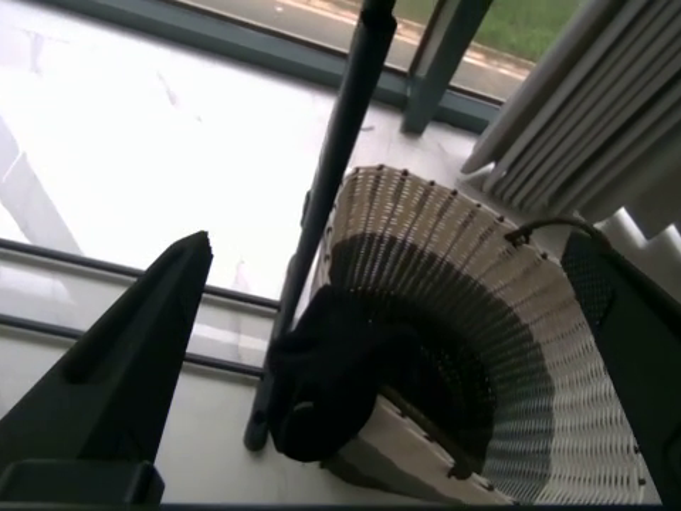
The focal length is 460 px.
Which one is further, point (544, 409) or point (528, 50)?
point (528, 50)

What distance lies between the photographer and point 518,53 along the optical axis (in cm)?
112.2

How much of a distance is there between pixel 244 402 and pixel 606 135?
95.6 cm

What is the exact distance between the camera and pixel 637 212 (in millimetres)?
1219

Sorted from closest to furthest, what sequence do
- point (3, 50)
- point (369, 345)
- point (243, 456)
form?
point (369, 345), point (243, 456), point (3, 50)

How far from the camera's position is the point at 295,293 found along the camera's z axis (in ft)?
2.254

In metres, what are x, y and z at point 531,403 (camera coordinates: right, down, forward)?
(0.308, 0.238, 0.725)

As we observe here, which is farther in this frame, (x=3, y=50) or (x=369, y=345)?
(x=3, y=50)

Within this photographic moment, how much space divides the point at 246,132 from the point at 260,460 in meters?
0.740

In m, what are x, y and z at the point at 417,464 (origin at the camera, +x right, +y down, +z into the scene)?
(0.093, 0.250, 0.541)

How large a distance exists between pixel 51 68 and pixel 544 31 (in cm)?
116.3

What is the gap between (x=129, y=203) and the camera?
3.235ft

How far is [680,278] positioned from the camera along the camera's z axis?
1.265 metres

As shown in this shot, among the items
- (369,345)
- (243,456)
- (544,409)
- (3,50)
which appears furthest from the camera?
(3,50)

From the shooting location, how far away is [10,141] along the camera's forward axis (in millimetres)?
982

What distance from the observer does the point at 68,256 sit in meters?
0.897

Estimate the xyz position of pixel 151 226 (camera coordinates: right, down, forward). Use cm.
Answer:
(-40.0, -6.2, 97.7)

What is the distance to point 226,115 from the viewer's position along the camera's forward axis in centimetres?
113.2

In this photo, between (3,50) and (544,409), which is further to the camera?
(3,50)

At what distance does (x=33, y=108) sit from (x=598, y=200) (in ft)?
4.494

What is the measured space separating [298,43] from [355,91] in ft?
3.140

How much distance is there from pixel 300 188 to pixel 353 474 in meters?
0.633

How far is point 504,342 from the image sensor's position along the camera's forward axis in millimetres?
776
